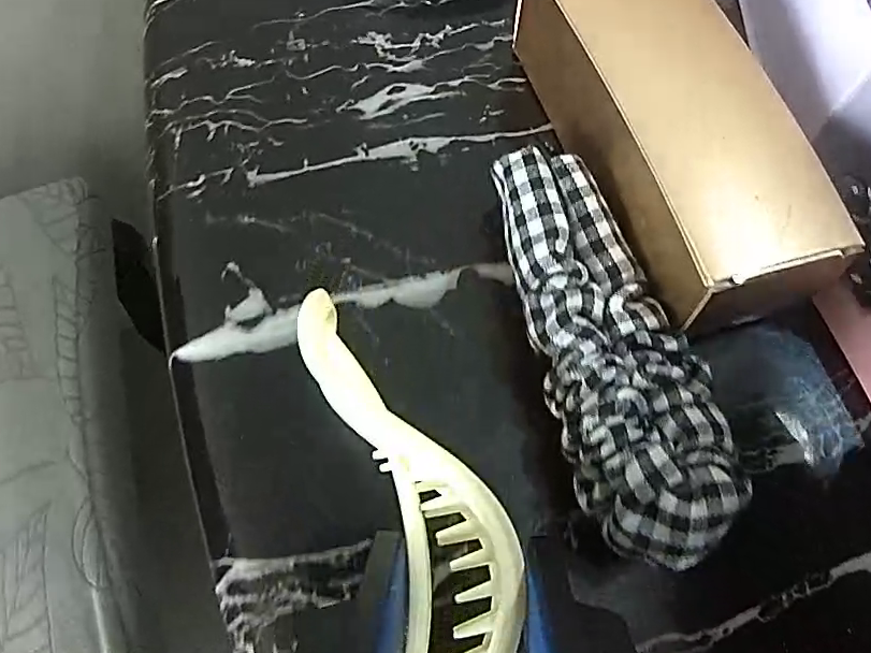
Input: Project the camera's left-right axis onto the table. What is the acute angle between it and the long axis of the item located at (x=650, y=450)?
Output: around 76°
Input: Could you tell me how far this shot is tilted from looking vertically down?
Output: around 22°
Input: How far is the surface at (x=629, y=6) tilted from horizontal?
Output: around 2°
